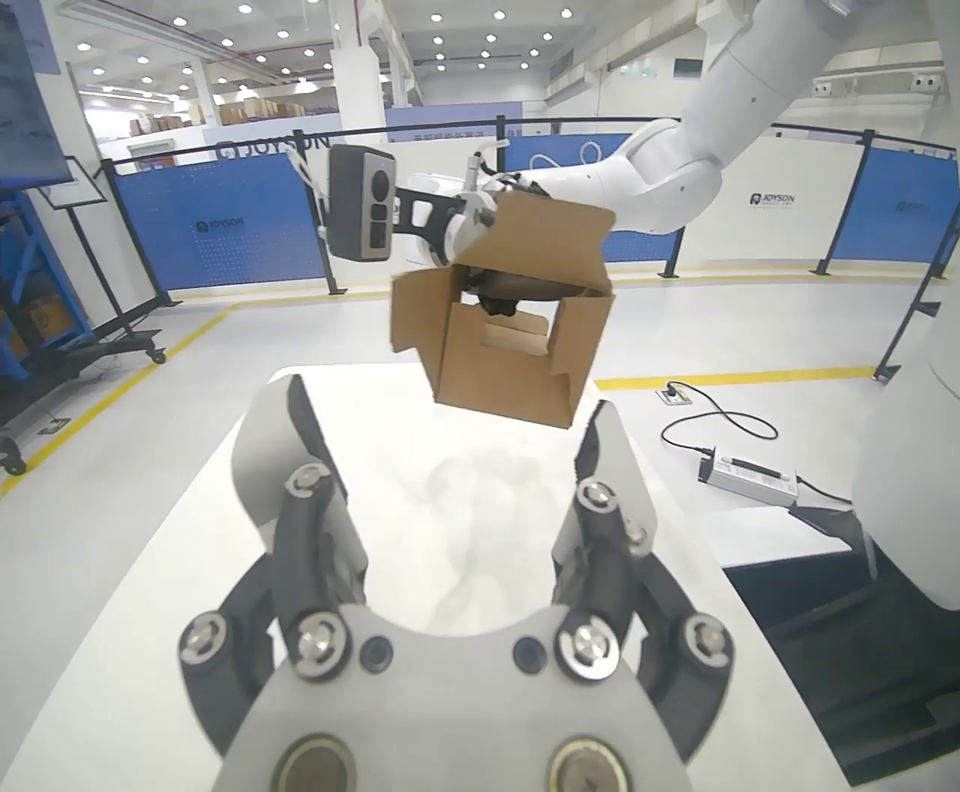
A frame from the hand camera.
Operator: Can you estimate how wide the carton at column 509, row 354 actually is?
Robot: Around 10.1 cm
